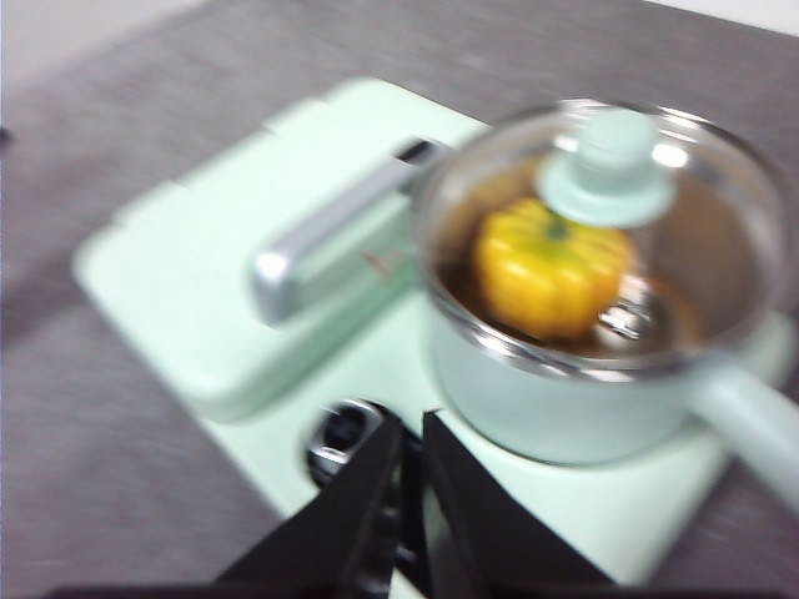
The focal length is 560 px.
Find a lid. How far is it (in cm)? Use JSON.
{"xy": [603, 240], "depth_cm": 28.4}
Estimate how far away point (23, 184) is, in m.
0.56
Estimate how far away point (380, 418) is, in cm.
27.0
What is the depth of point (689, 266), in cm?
28.6
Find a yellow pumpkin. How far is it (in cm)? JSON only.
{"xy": [547, 268], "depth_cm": 27.8}
